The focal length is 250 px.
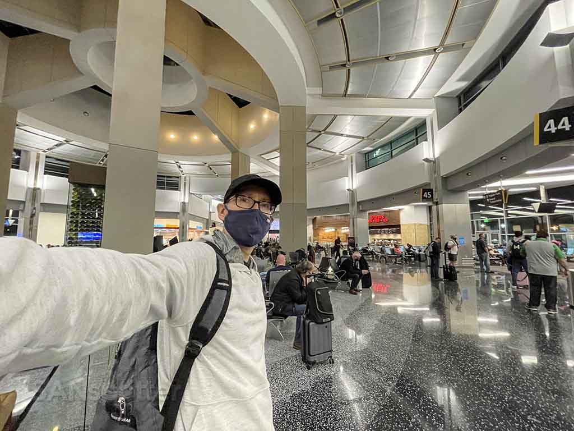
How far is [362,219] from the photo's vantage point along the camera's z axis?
19.2 meters

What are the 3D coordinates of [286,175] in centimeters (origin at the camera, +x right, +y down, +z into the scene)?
(-1, -137, 857)

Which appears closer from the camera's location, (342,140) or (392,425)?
(392,425)

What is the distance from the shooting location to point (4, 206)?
306 inches

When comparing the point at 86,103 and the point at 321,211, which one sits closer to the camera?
the point at 86,103

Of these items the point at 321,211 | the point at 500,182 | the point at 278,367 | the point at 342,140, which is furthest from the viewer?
the point at 321,211

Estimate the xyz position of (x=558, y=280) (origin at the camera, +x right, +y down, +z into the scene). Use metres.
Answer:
(9.49, 2.29, 8.81)

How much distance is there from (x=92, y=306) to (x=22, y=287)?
145 millimetres

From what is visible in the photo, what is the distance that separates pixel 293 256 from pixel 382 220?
652 inches

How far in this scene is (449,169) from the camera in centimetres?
1096

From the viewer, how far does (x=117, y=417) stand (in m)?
0.76

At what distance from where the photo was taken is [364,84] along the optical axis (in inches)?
376

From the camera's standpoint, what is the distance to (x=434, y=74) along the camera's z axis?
941cm

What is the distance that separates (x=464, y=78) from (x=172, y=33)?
10.7m

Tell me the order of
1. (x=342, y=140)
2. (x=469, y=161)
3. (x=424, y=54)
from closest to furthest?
(x=424, y=54), (x=469, y=161), (x=342, y=140)

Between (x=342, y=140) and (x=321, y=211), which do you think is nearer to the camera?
(x=342, y=140)

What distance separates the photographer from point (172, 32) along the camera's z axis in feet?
22.6

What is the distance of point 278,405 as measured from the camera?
2322mm

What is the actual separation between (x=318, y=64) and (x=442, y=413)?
30.2ft

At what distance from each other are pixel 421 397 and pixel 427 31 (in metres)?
8.78

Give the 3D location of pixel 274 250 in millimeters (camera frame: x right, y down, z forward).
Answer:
(-619, 1769, 12914)

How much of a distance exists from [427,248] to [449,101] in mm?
7623

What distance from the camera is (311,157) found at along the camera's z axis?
19312 millimetres
